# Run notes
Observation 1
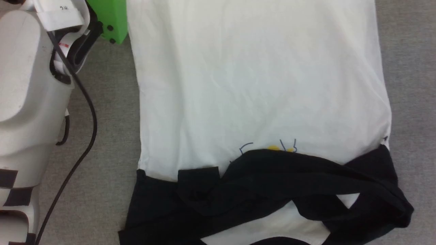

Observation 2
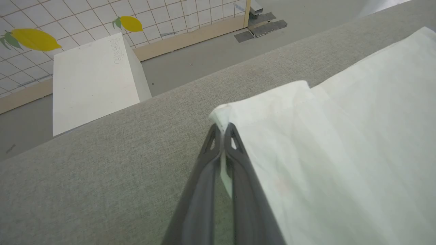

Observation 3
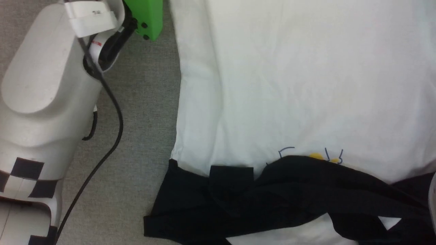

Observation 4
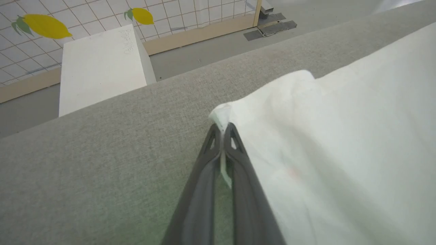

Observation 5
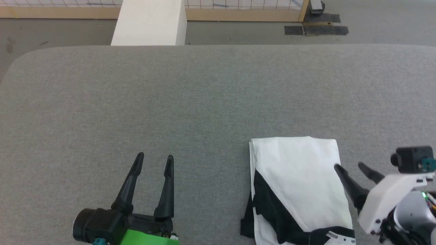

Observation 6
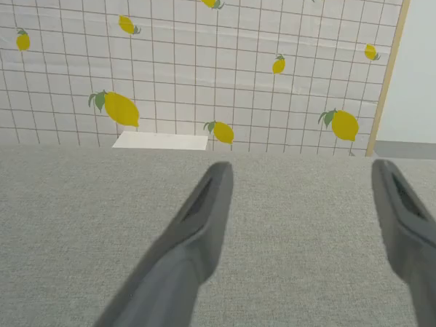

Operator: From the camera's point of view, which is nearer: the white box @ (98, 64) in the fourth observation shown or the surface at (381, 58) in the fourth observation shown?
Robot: the surface at (381, 58) in the fourth observation shown
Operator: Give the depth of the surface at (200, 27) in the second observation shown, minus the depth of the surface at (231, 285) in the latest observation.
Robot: 36.1 centimeters
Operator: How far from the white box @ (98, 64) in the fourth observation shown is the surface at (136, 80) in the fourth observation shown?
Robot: 13.6 centimeters
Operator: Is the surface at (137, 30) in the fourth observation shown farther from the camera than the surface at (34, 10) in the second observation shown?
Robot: yes
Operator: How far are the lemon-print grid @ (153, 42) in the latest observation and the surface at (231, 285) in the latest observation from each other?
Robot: 74.2 centimeters
